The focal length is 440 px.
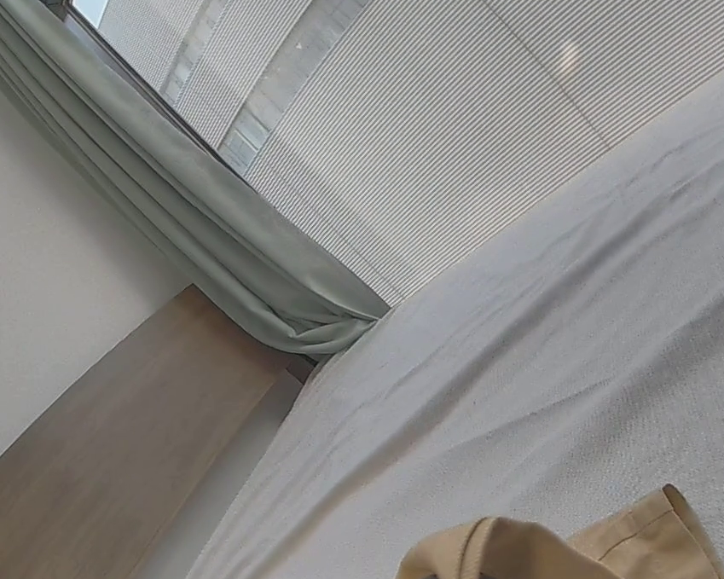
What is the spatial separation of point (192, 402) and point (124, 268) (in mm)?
489

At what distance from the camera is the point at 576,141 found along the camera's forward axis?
937 millimetres

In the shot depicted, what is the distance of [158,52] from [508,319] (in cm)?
136.7

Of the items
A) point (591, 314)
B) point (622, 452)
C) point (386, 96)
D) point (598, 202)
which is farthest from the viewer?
point (386, 96)

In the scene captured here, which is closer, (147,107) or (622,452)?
(622,452)

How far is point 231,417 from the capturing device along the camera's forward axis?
46.46 inches

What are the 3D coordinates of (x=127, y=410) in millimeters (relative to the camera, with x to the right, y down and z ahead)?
(-594, 283, 1042)

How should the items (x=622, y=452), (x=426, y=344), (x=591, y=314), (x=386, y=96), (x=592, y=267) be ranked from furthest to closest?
1. (x=386, y=96)
2. (x=426, y=344)
3. (x=592, y=267)
4. (x=591, y=314)
5. (x=622, y=452)

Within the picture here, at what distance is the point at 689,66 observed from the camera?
2.451 ft

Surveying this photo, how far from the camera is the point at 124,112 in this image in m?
1.193

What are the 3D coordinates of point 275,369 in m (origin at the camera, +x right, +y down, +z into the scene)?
(-0.268, 0.237, 1.342)

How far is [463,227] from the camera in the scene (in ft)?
3.806

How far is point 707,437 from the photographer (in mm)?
182

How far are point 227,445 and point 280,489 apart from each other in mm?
485

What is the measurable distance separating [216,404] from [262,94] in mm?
855

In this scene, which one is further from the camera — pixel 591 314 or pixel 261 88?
pixel 261 88

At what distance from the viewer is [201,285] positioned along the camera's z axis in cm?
131.4

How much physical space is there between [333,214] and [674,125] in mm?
919

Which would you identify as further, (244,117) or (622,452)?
(244,117)

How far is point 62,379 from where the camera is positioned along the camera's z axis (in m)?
1.043

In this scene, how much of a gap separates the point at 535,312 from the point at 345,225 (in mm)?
895

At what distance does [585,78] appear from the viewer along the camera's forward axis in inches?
34.12

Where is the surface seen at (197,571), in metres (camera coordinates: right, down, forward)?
(-0.353, 0.544, 0.771)
